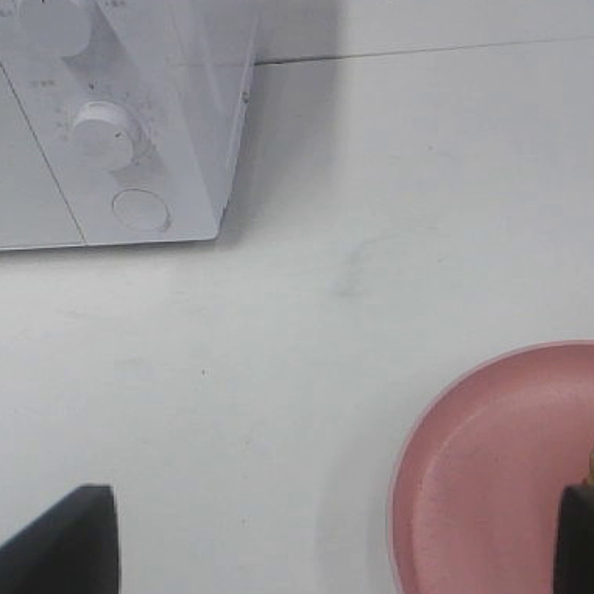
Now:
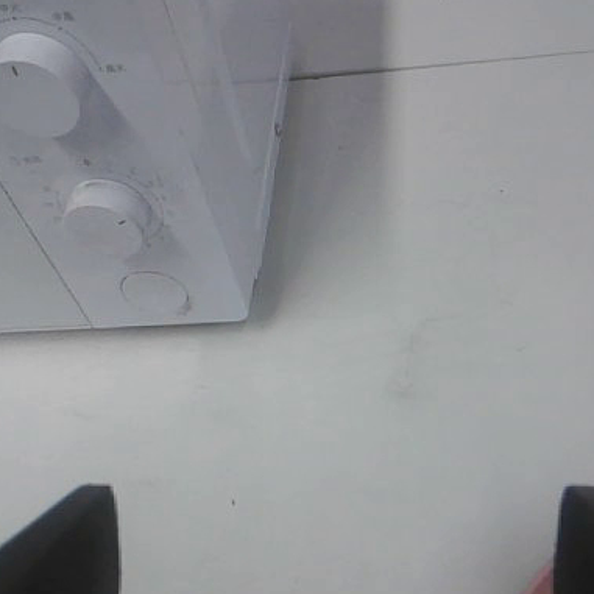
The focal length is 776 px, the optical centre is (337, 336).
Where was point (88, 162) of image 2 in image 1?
[92, 86]
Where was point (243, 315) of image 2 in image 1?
[214, 234]
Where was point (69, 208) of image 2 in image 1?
[75, 123]
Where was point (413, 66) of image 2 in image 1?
[363, 54]
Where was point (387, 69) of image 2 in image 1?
[339, 56]
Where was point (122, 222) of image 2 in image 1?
[118, 134]
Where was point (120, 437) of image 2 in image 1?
[110, 329]
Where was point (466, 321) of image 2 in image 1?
[399, 242]
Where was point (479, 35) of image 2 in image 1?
[417, 30]
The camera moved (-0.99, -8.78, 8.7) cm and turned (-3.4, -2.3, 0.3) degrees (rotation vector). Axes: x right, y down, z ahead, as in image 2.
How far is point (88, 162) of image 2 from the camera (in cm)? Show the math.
In image 1: (92, 86)
Lens distortion: small
With the camera's turn undone = (92, 86) rotated by (3.4, 2.3, -0.3) degrees = (120, 39)
Shift in y = 39 - 162 = -123 px
Pixels from centre = 39 - 336 = -297 px
Depth = (focal length * move down - pixels from centre * move ahead) / shift = (776 * (-8.78) - (-297) * 8.7) / (-123) = (-6813.28 - (-2583.9)) / (-123) = -4229.38 / (-123) = 34.4 cm
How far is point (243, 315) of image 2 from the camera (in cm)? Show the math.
In image 1: (214, 234)
Lens distortion: small
With the camera's turn undone = (214, 234) rotated by (3.4, 2.3, -0.3) degrees = (244, 188)
Shift in y = 188 - 315 = -127 px
Pixels from centre = 188 - 336 = -148 px
Depth = (focal length * move down - pixels from centre * move ahead) / shift = (776 * (-8.78) - (-148) * 8.7) / (-127) = (-6813.28 - (-1287.6)) / (-127) = -5525.68 / (-127) = 43.5 cm
